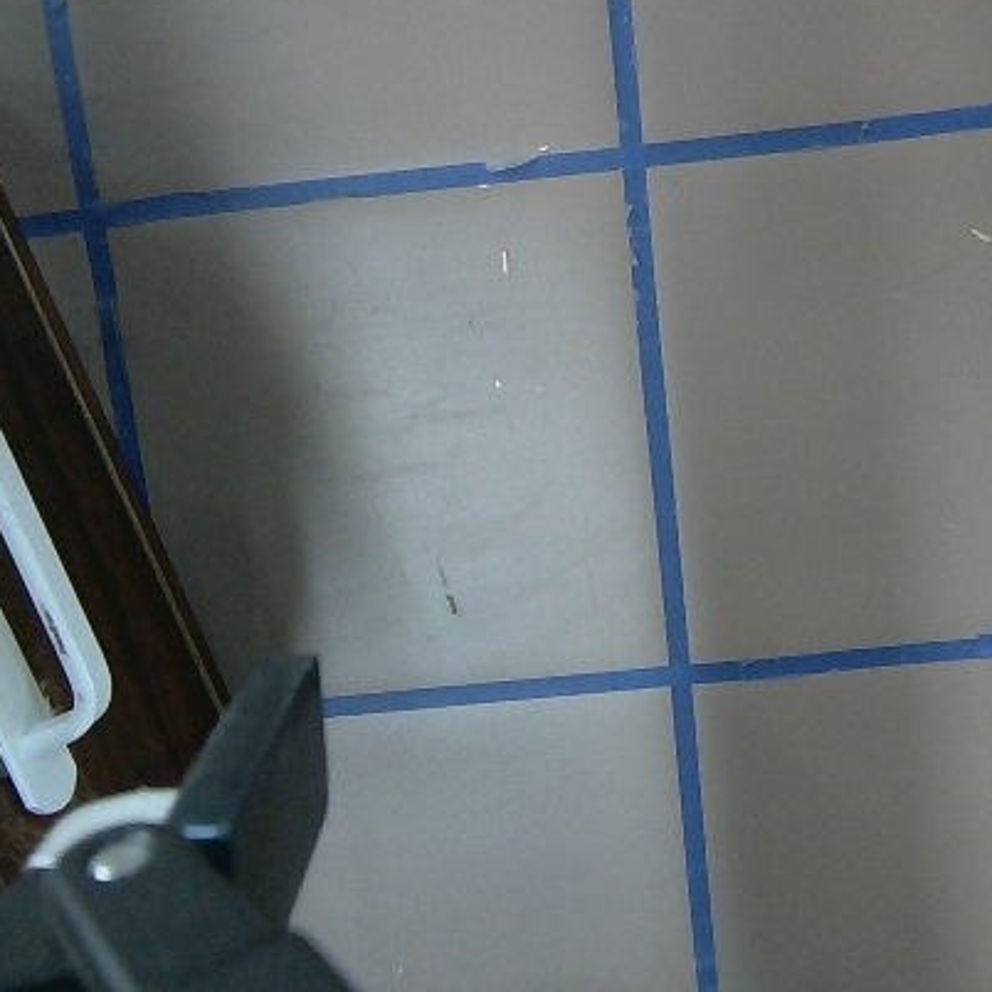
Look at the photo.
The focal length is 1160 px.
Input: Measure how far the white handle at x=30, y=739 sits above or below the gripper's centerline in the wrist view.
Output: 11.2 centimeters down
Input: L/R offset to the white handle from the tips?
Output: 19.3 centimeters left
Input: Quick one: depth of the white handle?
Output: 36.8 centimeters
